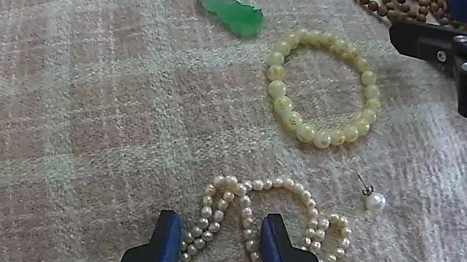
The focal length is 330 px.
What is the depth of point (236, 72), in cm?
14.3
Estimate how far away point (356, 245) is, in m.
0.13
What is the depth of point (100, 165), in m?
0.12
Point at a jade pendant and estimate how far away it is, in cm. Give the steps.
Pixel: (239, 18)
Edge pixels: (200, 3), (260, 27)
Size in pixels = sqrt((260 - 200)^2 + (27 - 3)^2) = 65 px
True size: about 3.1 cm
Distance from the camera = focal length * true size / size in pixels = 330 * 3.1 / 65 = 15.7 cm
